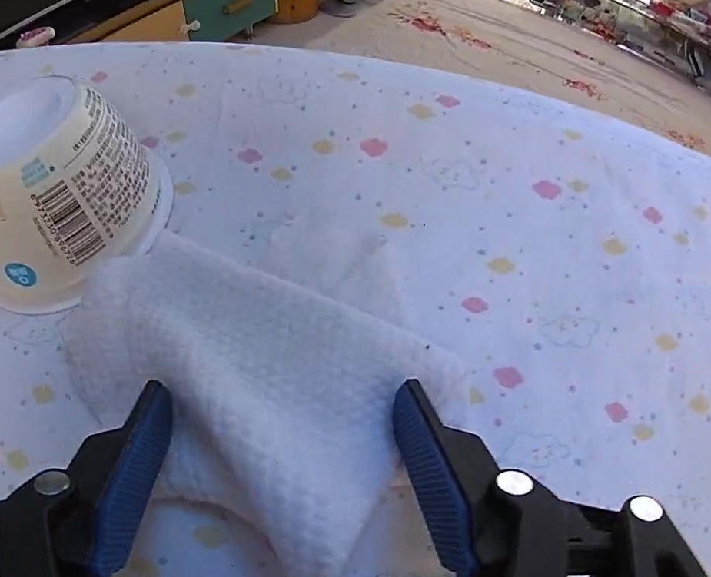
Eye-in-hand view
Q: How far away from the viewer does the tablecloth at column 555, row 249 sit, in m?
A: 0.159
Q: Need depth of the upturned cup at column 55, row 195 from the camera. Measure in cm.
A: 12.0
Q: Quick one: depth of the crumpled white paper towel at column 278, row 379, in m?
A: 0.117
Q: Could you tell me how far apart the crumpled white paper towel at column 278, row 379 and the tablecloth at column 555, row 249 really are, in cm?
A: 10.7
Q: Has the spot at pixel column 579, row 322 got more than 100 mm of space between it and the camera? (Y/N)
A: Y.
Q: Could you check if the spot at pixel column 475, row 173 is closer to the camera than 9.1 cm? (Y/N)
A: N.
